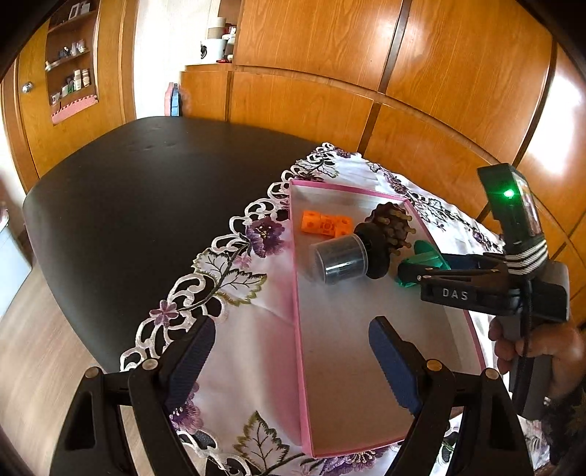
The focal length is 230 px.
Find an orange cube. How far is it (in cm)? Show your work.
Position in the image: (312, 219)
Endpoints: (310, 233), (313, 211)
Size in the image = sqrt((313 - 310)**2 + (233 - 211)**2) = 22 px
True size ~ 2.5 cm
Distance from the camera = focal length * true size / size in the image = 230 * 2.5 / 22 = 26.1 cm
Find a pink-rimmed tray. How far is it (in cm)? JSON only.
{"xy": [351, 410], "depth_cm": 14.1}
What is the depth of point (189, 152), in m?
0.375
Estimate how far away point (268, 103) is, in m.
0.477
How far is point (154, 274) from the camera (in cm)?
19.6
